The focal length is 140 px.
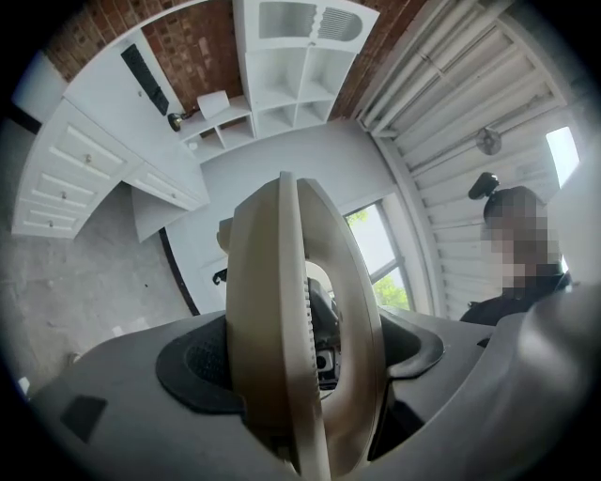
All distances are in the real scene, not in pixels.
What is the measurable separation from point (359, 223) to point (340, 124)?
1334 millimetres

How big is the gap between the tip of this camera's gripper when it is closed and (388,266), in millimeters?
2215

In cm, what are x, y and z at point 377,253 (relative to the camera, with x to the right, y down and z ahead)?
(107.0, 18.9, 192.2)

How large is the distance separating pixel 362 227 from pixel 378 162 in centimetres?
88.9

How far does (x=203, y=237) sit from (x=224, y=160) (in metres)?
0.816

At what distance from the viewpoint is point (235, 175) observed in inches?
49.91

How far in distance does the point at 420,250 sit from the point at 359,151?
1.552m

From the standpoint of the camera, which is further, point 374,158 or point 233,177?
point 374,158

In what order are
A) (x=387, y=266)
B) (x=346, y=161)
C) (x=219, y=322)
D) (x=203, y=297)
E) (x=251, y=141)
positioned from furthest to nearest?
(x=387, y=266) > (x=346, y=161) > (x=203, y=297) > (x=251, y=141) > (x=219, y=322)

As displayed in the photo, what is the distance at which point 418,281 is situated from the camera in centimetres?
179.2

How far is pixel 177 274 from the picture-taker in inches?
44.51

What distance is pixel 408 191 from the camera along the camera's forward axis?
1.503 m

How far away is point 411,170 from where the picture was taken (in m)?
1.499

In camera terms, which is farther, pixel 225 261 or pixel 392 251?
pixel 392 251

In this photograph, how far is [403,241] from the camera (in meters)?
1.832

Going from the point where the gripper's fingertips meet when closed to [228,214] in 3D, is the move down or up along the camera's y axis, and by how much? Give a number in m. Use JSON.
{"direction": "up", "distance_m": 0.298}

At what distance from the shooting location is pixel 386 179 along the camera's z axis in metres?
1.587

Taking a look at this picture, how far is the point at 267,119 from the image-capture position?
3.282 feet

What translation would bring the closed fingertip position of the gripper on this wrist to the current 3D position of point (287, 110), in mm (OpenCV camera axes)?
(-144, -1141, 831)

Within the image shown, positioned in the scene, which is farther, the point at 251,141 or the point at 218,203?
the point at 218,203

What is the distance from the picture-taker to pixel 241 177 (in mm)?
1280

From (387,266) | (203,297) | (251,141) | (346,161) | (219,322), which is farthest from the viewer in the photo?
(387,266)

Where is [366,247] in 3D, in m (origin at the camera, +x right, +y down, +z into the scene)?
(0.873, 0.103, 1.888)

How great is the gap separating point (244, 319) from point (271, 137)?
175.3cm

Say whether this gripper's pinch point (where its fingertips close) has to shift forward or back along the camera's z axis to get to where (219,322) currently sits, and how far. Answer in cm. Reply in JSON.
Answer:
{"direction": "back", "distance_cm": 4.6}

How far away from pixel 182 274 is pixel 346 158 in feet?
7.172

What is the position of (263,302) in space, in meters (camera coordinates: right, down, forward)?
(-0.019, 0.029, 0.063)
